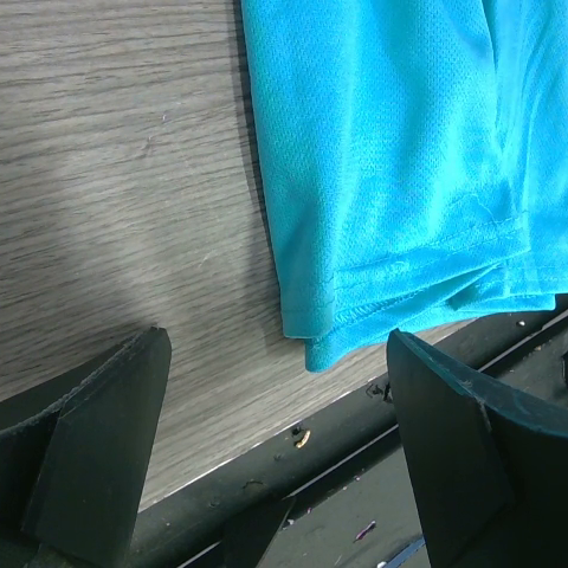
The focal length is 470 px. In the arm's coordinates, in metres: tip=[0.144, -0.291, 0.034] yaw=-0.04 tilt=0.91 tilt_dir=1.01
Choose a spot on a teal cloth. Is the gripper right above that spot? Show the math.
Teal cloth: at (423, 124)
Going straight down, the gripper lands at: (240, 329)
Error right in the picture ~ 0.071 m
Error up in the picture ~ 0.077 m
Picture right, in the arm's axes = (cos(yaw), sin(yaw)) = (cos(-0.04), sin(-0.04)) = (0.999, -0.040)
Picture up, in the arm's axes = (-sin(yaw), cos(yaw)) = (0.040, 0.999)
Move = error right * picture right + error up * picture up = 0.071 * (0.999, -0.040) + 0.077 * (0.040, 0.999) = (0.074, 0.074) m
Target = tip + move = (0.144, -0.291) + (0.074, 0.074) = (0.218, -0.217) m
Length of the move = sqrt(0.074**2 + 0.074**2) = 0.105 m
Lined up (within 0.02 m)? 0.105 >= 0.02, so no
